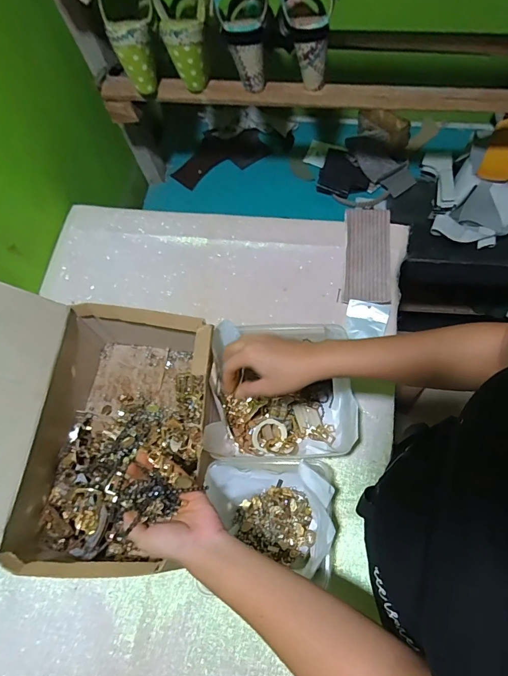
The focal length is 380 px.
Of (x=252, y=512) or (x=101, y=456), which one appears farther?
(x=101, y=456)

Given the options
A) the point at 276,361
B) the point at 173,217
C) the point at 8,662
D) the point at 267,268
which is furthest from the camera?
the point at 173,217

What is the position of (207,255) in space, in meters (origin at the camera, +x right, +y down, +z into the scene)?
(-0.069, -0.133, 0.736)

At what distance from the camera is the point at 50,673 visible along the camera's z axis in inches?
18.46

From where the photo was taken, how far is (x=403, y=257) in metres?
0.677

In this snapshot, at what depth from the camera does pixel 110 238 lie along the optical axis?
2.547ft

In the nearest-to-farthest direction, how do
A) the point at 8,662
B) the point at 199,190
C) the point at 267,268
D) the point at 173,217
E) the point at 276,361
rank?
the point at 276,361 → the point at 8,662 → the point at 267,268 → the point at 173,217 → the point at 199,190

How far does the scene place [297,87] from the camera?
2.440 feet

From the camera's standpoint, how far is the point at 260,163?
100.4 cm

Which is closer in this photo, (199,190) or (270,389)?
(270,389)

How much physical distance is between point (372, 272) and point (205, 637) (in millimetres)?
603

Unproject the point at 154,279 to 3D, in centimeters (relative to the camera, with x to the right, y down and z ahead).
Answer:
(-16.1, -9.0, 74.2)

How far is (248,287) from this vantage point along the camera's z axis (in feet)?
2.296

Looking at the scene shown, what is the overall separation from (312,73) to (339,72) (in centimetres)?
27.9

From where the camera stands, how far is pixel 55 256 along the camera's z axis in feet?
2.541

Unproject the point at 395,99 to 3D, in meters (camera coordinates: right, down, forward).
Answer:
(0.254, -0.395, 0.692)

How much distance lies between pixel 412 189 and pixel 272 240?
16.64 inches

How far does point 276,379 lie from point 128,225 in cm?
49.9

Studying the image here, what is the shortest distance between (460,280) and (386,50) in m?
0.466

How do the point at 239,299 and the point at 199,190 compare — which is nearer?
the point at 239,299

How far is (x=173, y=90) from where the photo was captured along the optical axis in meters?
0.774

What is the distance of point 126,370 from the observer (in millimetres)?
657

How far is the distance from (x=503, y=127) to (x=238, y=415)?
848mm
